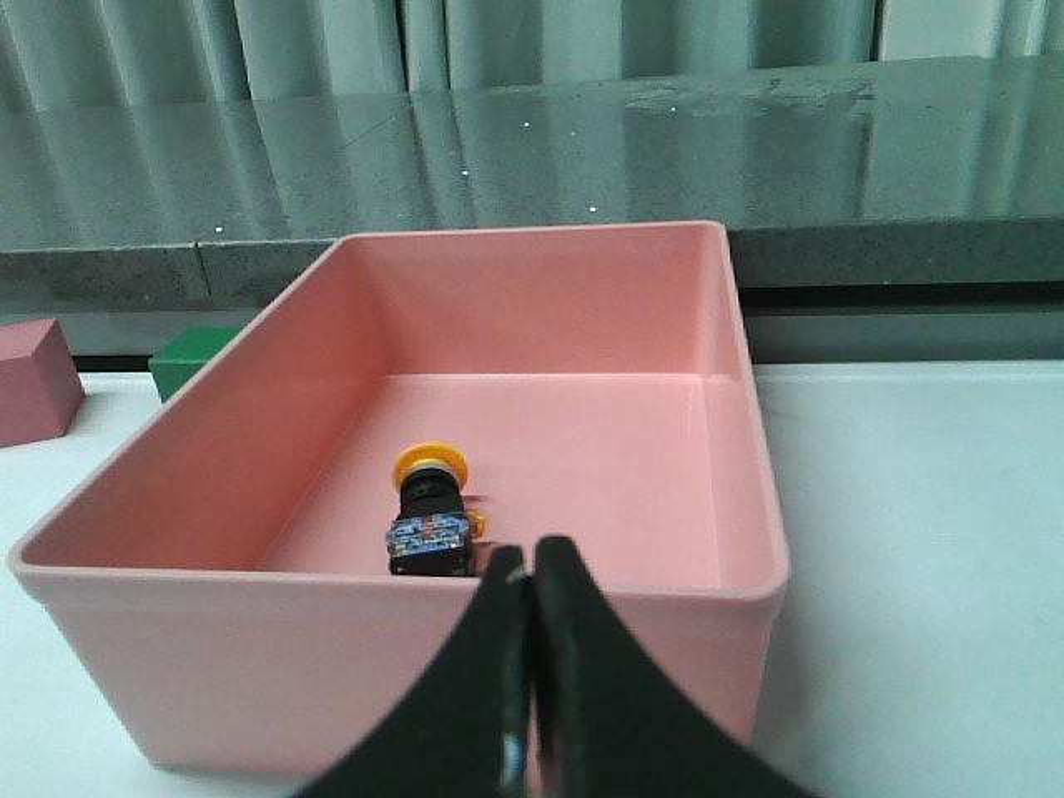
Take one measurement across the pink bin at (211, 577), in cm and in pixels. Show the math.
Actual span ≈ 23.9 cm
Edge pixels: (41, 524), (770, 471)
Apparent span = sqrt((770 - 41)^2 + (524 - 471)^2) = 731 px
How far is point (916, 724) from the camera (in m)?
0.295
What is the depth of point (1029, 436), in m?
0.445
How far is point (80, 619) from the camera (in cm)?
26.0
